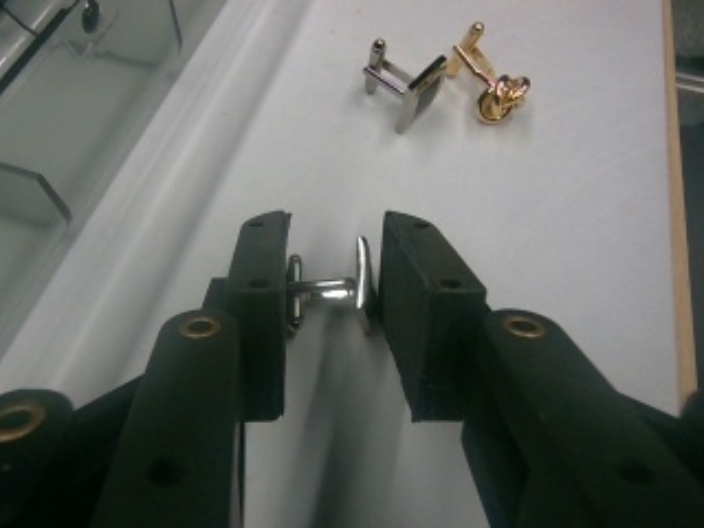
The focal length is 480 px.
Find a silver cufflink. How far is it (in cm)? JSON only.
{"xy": [414, 89], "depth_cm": 12.1}
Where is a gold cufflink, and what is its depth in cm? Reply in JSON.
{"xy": [502, 95], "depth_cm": 12.5}
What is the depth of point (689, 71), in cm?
98.5
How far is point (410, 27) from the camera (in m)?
0.15
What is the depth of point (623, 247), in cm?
11.6
